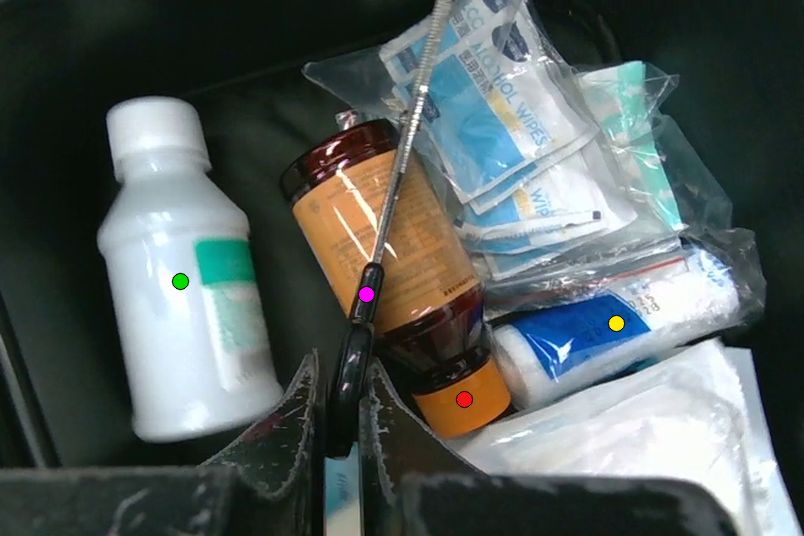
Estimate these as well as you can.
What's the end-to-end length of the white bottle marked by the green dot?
103 mm.
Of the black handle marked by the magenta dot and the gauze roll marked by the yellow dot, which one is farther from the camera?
The gauze roll.
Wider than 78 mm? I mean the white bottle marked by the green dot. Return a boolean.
False
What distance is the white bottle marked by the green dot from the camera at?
148 mm.
